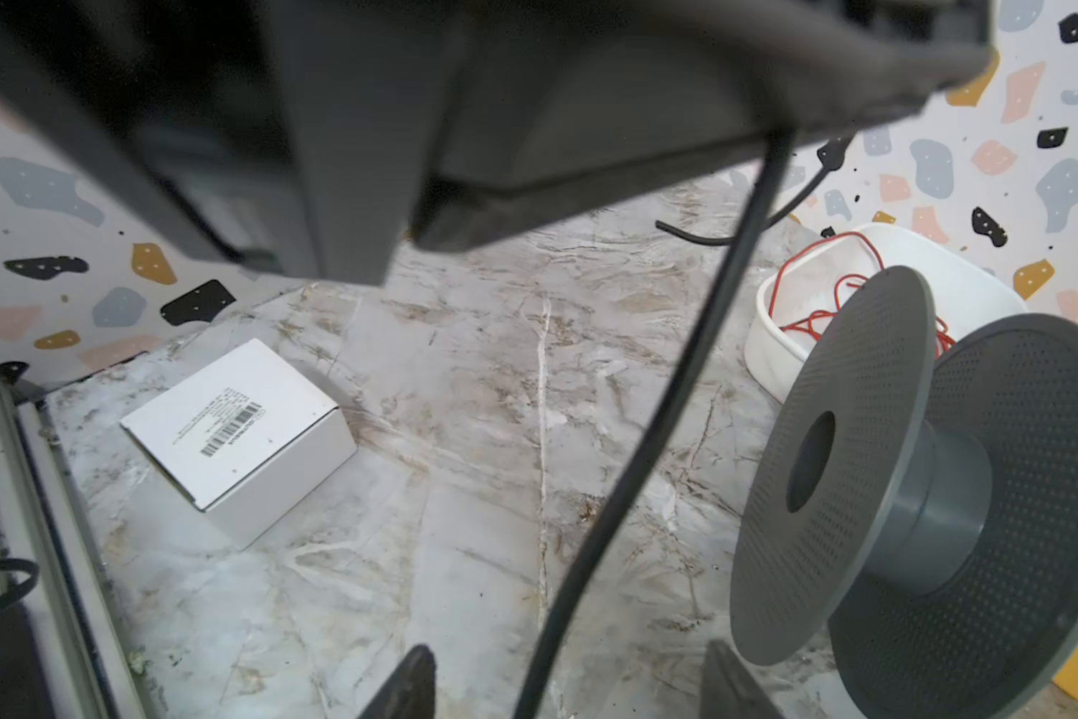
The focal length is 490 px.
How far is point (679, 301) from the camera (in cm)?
48.5
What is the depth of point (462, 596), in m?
0.30
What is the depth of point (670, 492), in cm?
35.5
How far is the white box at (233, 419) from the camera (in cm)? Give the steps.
Real size ≈ 10.2 cm
Edge pixels: (193, 374), (302, 497)
Size in pixels = √((302 - 193)² + (497 - 374)²) = 164 px
Depth = focal length · real size / size in pixels = 490 · 10.2 / 164 = 30.5 cm
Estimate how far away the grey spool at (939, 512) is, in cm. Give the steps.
Real size ≈ 19.3 cm
Edge pixels: (864, 712), (1013, 316)
Size in pixels = √((1013 - 864)² + (712 - 316)²) = 423 px
Depth = focal length · real size / size in pixels = 490 · 19.3 / 423 = 22.4 cm
